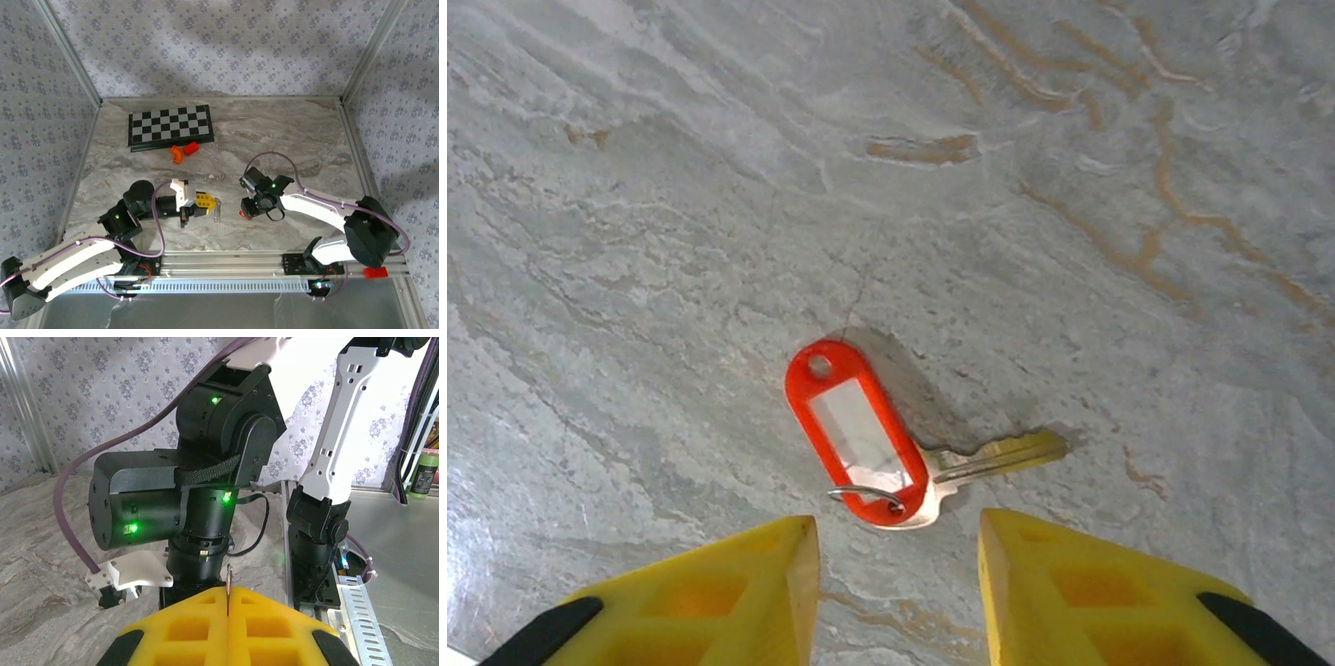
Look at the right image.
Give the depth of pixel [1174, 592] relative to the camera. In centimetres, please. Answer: about 6.3 cm
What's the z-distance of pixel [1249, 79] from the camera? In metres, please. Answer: about 0.105 m
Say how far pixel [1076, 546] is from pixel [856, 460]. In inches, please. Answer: about 2.7 in
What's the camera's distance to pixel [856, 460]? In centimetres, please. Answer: about 13.5 cm
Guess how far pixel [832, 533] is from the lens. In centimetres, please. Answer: about 14.1 cm
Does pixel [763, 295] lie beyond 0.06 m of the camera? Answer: yes
